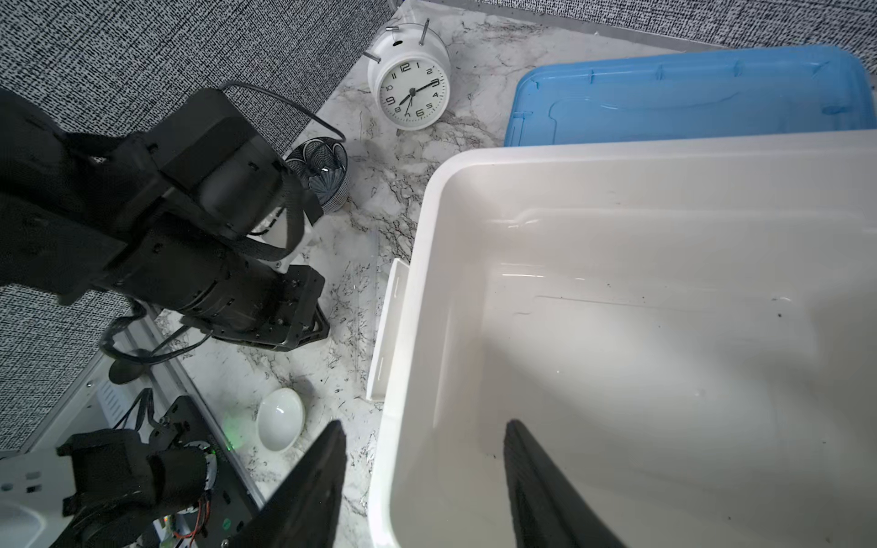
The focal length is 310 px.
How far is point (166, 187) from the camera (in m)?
0.17
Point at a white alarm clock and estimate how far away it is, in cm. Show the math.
Location: (409, 65)
Opposite edges: (368, 83), (449, 69)
Size in pixels = sqrt((449 - 368)**2 + (83 - 69)**2) = 82 px
Actual size ~ 10.4 cm
Distance = focal length * actual size / size in pixels = 310 * 10.4 / 82 = 39.3 cm
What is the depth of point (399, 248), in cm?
40.9
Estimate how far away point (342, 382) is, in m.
0.37
